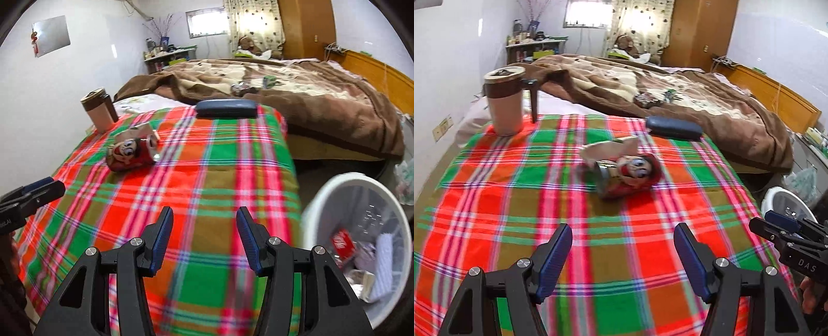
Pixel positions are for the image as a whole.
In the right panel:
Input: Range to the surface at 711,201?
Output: 25.9 cm from the camera.
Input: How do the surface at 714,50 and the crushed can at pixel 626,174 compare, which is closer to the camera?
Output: The nearer one is the crushed can at pixel 626,174.
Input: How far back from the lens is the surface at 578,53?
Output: I'd estimate 214.8 cm.
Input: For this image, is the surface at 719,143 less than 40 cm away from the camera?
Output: no
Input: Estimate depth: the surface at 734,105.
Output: 102.6 cm from the camera.
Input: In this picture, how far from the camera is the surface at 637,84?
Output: About 96.8 cm from the camera.
